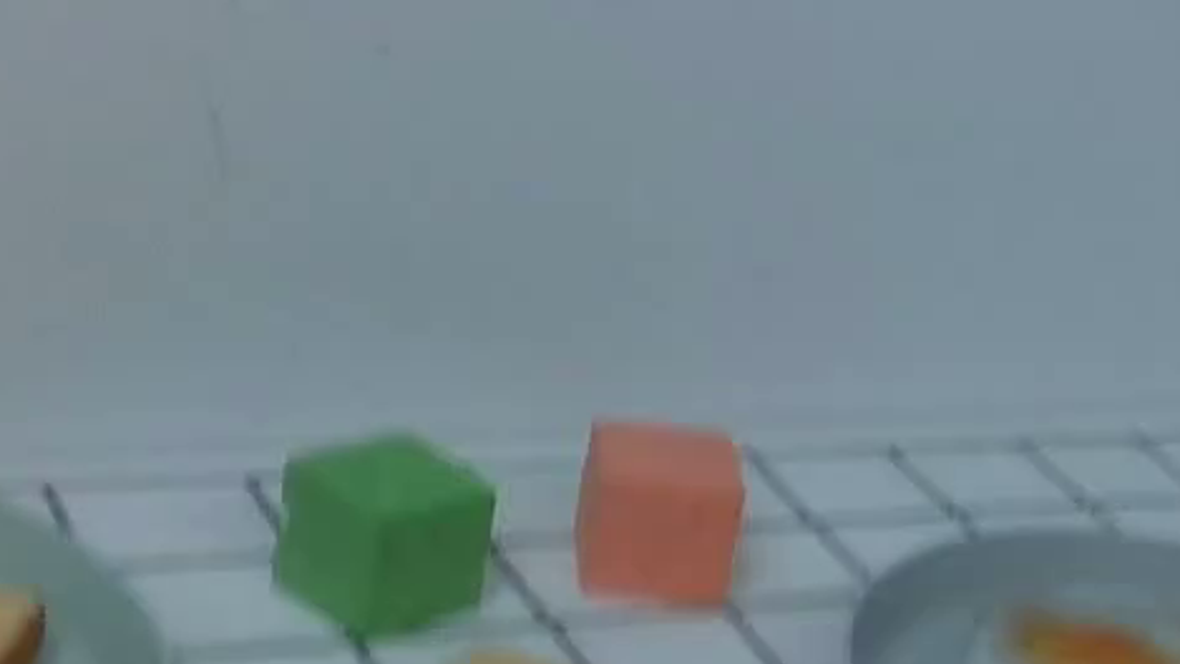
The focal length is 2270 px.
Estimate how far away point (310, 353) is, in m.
0.59
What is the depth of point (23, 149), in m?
0.52
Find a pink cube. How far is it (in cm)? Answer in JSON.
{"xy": [655, 534], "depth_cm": 55.9}
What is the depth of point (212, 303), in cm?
56.5
